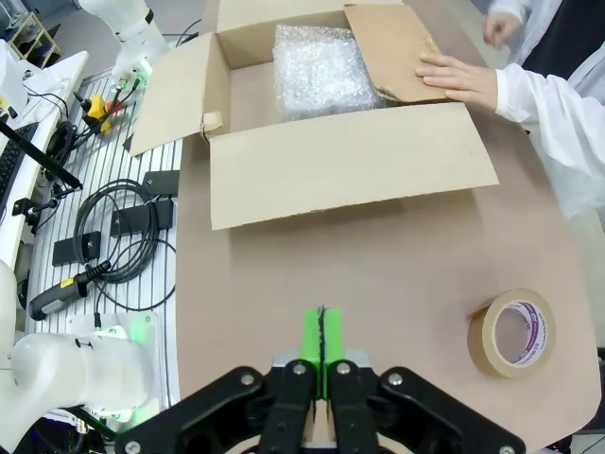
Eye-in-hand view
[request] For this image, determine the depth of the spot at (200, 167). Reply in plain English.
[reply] The distance between the lens and the spot at (200, 167) is 51.8 cm.
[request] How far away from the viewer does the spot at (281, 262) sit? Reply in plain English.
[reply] In this image, the depth of the spot at (281, 262) is roughly 44.5 cm.
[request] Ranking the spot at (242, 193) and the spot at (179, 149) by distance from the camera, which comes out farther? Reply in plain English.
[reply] Given the spot at (242, 193) and the spot at (179, 149), the farther one from the lens is the spot at (179, 149).
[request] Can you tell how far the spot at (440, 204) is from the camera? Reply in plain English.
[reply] The spot at (440, 204) appears at a camera distance of 45.1 cm.
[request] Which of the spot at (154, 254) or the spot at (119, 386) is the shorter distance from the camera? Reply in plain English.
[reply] Between the spot at (154, 254) and the spot at (119, 386), the one that comes first in depth is the spot at (119, 386).
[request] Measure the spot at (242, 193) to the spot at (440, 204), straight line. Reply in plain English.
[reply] The distance separating the spot at (242, 193) and the spot at (440, 204) is roughly 27.3 cm.
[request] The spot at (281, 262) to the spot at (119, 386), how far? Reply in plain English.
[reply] Measured point to point, the spot at (281, 262) and the spot at (119, 386) are 34.1 cm apart.
